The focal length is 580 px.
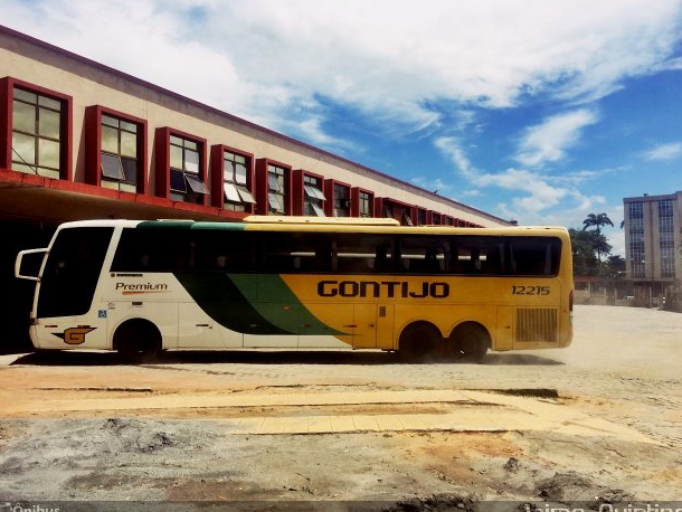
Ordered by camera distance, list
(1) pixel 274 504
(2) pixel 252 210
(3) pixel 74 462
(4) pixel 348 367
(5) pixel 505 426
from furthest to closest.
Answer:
1. (2) pixel 252 210
2. (4) pixel 348 367
3. (5) pixel 505 426
4. (3) pixel 74 462
5. (1) pixel 274 504

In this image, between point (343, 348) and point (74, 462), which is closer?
point (74, 462)

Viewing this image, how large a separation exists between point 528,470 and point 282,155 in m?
25.9

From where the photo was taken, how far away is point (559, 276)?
1391 centimetres

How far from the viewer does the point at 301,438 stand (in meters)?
6.49

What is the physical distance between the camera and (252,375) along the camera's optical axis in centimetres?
1159

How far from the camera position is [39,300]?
513 inches

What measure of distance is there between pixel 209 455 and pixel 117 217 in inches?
632

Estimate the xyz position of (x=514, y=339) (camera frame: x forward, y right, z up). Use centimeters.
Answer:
(1385, 414, -198)

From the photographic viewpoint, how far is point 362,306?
45.0 feet

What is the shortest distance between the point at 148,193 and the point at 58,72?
5225 millimetres

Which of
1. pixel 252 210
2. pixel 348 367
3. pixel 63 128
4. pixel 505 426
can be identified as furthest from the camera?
pixel 252 210

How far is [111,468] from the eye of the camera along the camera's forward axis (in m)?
5.41

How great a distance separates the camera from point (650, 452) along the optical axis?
610 centimetres

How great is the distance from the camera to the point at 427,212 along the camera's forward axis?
154 feet

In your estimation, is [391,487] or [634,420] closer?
[391,487]

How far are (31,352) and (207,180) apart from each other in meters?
11.6

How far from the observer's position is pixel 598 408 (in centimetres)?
850

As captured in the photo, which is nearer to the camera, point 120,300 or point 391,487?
point 391,487

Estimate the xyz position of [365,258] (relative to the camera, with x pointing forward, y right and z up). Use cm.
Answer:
(1379, 57, -7)

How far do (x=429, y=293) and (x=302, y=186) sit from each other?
59.1 feet

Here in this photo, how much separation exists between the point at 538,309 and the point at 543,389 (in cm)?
463

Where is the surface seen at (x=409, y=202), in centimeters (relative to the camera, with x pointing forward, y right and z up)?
(4404, 520, 402)
